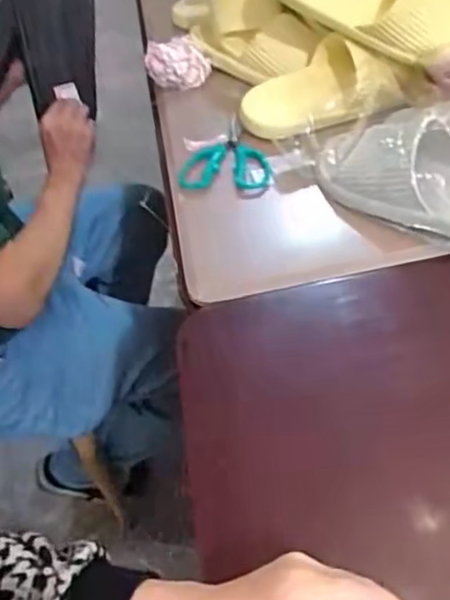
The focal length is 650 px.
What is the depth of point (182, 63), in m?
0.905
